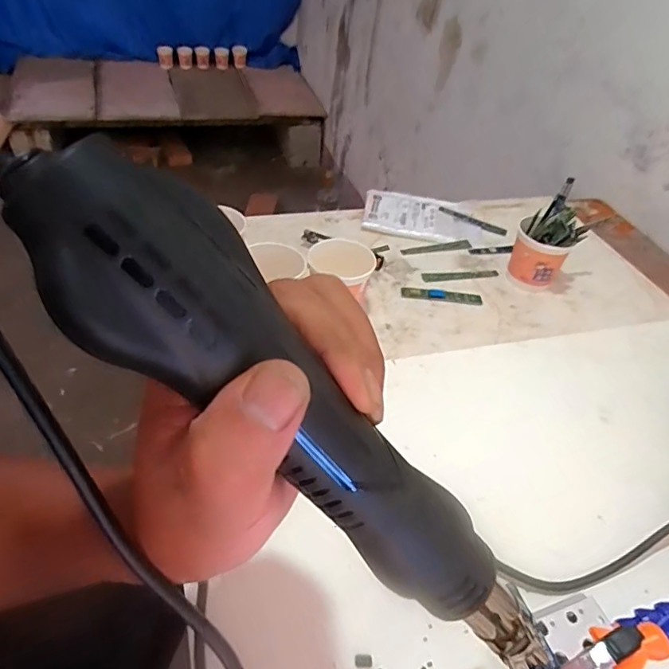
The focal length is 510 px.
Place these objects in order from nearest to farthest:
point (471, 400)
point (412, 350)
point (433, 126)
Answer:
point (471, 400) < point (412, 350) < point (433, 126)

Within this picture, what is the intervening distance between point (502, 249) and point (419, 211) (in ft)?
0.41

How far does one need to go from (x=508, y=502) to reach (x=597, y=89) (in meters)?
0.75

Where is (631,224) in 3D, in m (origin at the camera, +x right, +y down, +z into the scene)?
(0.461, -0.170, 0.794)

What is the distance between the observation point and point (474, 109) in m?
1.15

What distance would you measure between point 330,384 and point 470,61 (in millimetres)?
1213

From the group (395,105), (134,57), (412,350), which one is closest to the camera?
(412,350)

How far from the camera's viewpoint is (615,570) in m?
0.37

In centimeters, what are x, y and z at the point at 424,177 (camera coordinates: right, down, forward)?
(23.8, -41.8, 136.3)

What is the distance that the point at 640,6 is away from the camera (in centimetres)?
78.4

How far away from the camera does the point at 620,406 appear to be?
1.579 ft

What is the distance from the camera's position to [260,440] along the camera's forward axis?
0.13 meters

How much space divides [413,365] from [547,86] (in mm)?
756

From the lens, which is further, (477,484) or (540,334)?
(540,334)

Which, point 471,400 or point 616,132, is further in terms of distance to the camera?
point 616,132

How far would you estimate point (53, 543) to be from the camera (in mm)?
225

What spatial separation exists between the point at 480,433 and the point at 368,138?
143.4 centimetres

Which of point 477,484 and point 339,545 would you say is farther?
point 477,484

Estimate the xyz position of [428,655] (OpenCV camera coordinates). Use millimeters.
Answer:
(59, 201, 321)

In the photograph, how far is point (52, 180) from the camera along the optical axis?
0.389 feet

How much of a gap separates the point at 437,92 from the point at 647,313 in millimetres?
911

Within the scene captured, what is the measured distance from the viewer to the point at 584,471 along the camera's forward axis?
42.6cm

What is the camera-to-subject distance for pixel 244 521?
0.15 m
